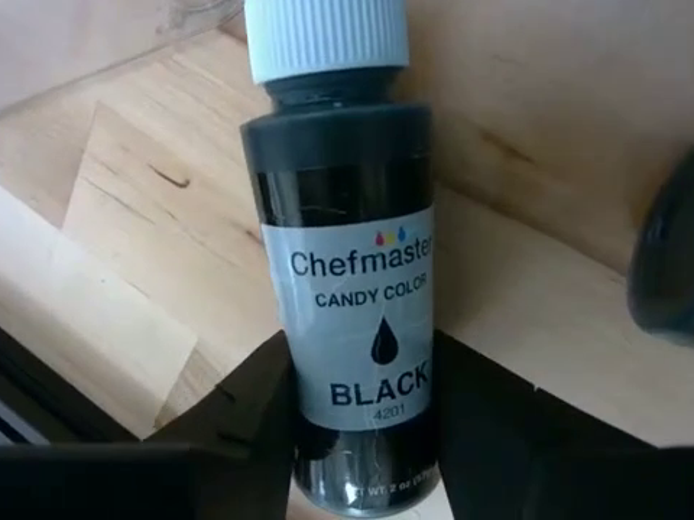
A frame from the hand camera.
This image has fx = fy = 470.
(1) Please tell me the depth of point <336, 159> as seen from the camera. Answer in inches.
Solution: 2.8
(2) Please tell me the depth of point <461, 399> as seen from the camera. Answer in inches.
Solution: 3.2
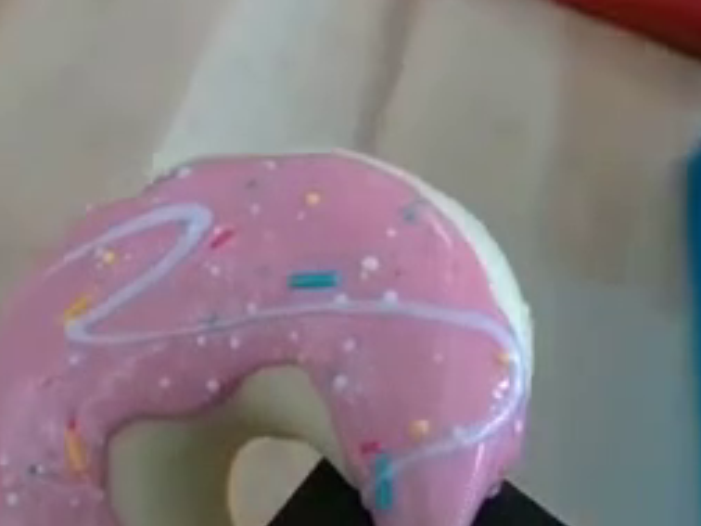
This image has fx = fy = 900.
(3) Please tell me the depth of point <115, 429> as seen from the camera. Answer in inches.
Solution: 3.4
(4) Please tell me the depth of point <485, 54> as seen from the camera. Answer in inches.
Solution: 9.9
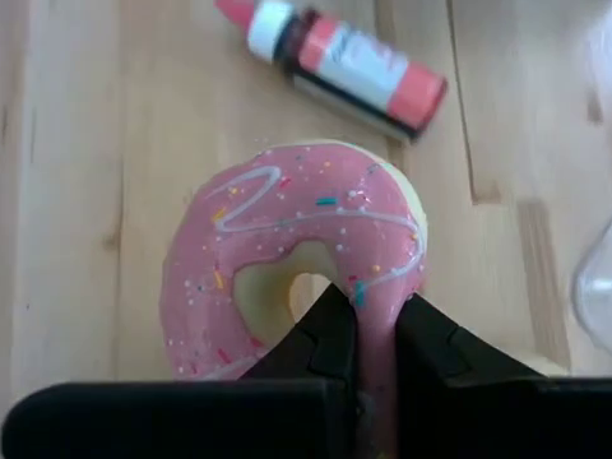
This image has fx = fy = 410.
(5) Please tell me the depth of the pink frosted doughnut seen at <297, 260> as seen from the camera. Answer in inches.
Solution: 3.7
(6) Please tell me the depth of point <446, 244> as seen from the camera. Answer in inches.
Solution: 8.2
